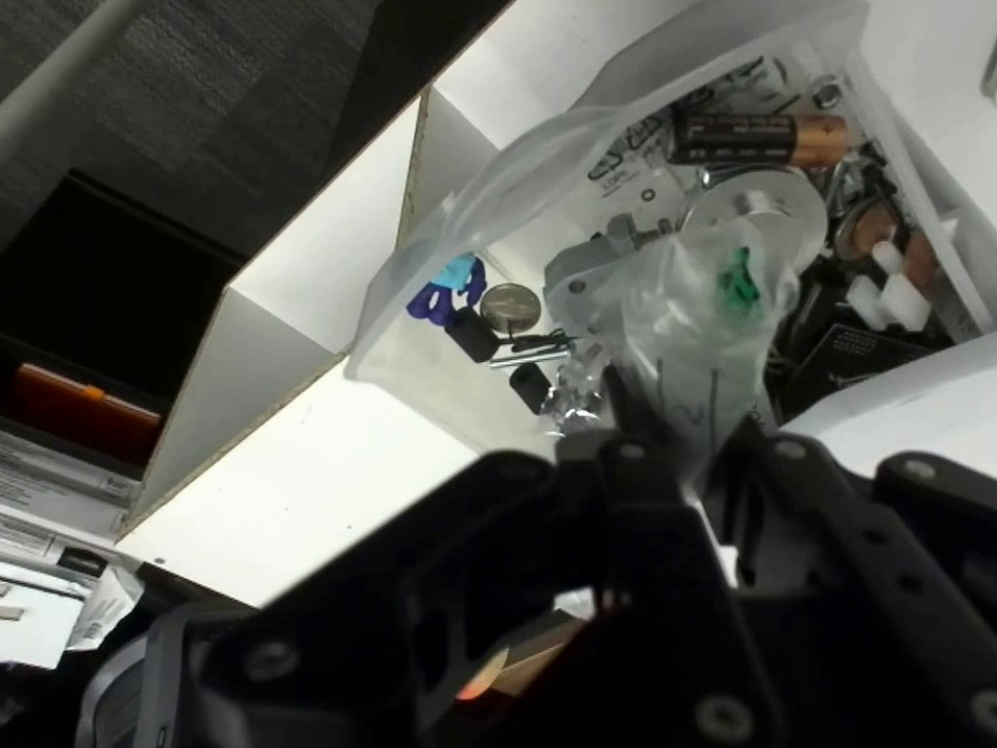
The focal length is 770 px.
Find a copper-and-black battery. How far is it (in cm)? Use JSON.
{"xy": [718, 139], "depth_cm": 20.5}
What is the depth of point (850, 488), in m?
0.116
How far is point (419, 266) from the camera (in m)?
0.204
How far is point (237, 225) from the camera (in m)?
1.309
